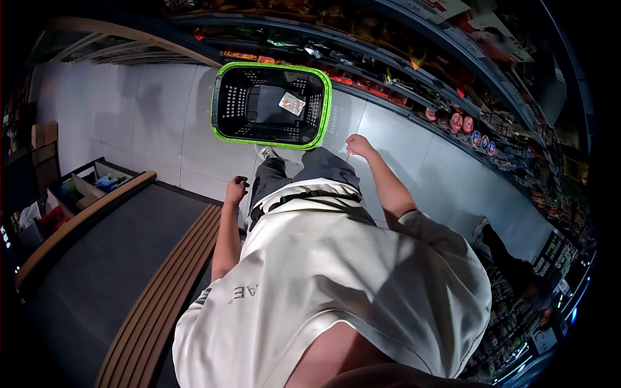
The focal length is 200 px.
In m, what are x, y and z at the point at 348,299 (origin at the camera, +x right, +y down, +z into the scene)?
(0.049, 0.117, 0.171)

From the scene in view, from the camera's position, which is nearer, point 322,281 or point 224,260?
point 322,281

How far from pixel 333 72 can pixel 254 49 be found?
459 millimetres

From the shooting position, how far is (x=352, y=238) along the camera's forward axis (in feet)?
0.825

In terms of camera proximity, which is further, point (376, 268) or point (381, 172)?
point (381, 172)

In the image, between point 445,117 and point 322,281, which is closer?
point 322,281

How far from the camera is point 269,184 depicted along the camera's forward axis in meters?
0.630

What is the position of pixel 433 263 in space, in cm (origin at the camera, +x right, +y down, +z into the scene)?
(15.1, 9.2, 17.5)

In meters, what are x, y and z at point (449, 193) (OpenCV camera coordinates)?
(1.293, 0.091, 1.370)

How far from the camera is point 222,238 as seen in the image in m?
0.437

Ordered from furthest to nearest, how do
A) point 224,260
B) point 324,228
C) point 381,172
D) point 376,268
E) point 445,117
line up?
point 445,117, point 381,172, point 224,260, point 324,228, point 376,268

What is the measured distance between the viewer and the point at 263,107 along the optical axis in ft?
3.780

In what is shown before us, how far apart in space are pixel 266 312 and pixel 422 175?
5.018 feet

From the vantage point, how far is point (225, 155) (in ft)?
4.296

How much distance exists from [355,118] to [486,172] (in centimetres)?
149.0

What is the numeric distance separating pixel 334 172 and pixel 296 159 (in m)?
0.778

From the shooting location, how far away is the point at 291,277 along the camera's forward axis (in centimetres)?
22.0

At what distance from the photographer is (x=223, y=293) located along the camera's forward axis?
209 mm

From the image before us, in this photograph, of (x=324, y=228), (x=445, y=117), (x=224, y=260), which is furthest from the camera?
(x=445, y=117)

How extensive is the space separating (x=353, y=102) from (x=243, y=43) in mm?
765

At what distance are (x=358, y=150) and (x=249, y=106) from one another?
822 mm

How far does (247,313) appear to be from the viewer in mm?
175

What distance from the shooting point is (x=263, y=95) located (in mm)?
1120
